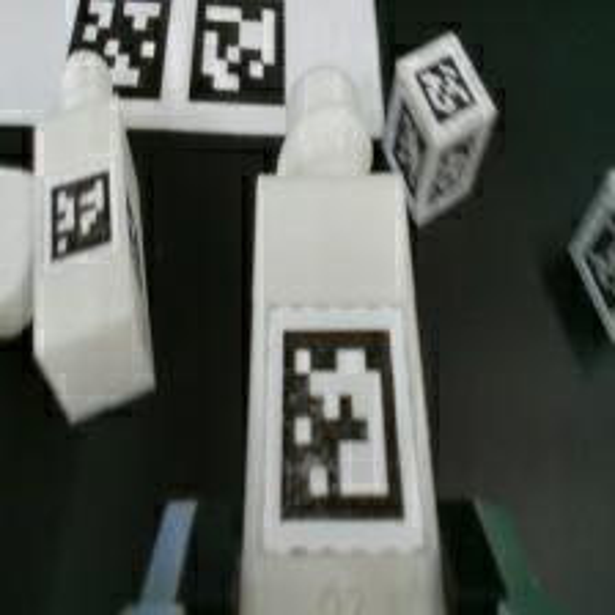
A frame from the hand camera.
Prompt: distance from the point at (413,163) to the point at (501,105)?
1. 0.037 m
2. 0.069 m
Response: 2. 0.069 m

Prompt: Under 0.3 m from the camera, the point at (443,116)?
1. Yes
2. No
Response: 1. Yes

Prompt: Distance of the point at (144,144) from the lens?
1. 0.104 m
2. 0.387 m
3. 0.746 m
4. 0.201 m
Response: 4. 0.201 m

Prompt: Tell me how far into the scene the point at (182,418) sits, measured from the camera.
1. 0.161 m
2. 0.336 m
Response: 1. 0.161 m

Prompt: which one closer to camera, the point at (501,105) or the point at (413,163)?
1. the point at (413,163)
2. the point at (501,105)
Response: 1. the point at (413,163)

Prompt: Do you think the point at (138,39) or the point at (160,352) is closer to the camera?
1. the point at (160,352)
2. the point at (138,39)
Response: 1. the point at (160,352)

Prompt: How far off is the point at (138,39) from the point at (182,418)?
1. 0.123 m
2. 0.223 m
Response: 1. 0.123 m

